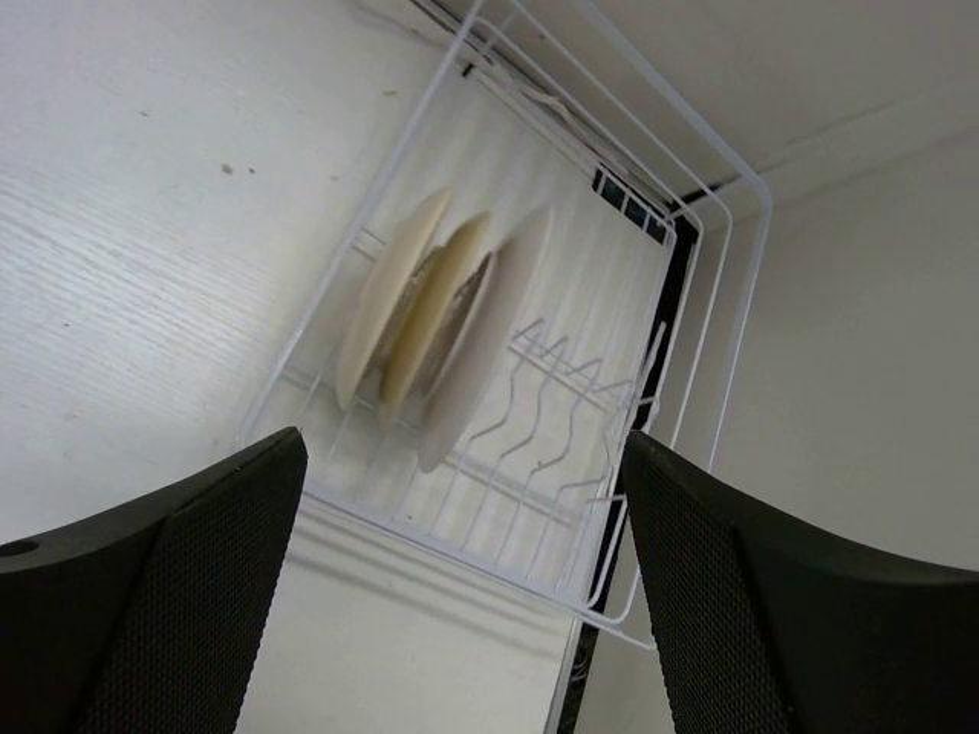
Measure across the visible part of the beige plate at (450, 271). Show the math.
Real size: about 12.3 cm
Opposite edges: (379, 411), (476, 216)
Size in the image = sqrt((476 - 379)^2 + (411 - 216)^2) = 218 px
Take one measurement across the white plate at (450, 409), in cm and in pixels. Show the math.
Real size: about 16.5 cm
Opposite edges: (422, 469), (546, 206)
Size in the image = sqrt((546 - 422)^2 + (469 - 206)^2) = 291 px
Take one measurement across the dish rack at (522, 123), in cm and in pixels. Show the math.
Real size: about 43.7 cm
Opposite edges: (439, 555), (643, 58)
Size in the image = sqrt((643 - 439)^2 + (555 - 58)^2) = 537 px
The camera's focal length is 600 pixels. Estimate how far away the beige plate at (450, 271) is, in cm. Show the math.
Distance = focal length * real size / size in the image = 600 * 12.3 / 218 = 33.9 cm
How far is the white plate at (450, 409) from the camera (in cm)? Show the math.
Distance = focal length * real size / size in the image = 600 * 16.5 / 291 = 34.0 cm
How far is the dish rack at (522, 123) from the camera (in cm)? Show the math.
Distance = focal length * real size / size in the image = 600 * 43.7 / 537 = 48.8 cm
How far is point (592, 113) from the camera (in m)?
0.567
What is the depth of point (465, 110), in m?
0.506
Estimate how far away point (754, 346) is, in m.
0.554
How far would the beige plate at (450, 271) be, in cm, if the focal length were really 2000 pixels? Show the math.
Distance = focal length * real size / size in the image = 2000 * 12.3 / 218 = 112.8 cm
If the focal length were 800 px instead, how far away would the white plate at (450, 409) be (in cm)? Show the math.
Distance = focal length * real size / size in the image = 800 * 16.5 / 291 = 45.4 cm
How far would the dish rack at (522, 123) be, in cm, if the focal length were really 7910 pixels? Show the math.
Distance = focal length * real size / size in the image = 7910 * 43.7 / 537 = 643.7 cm
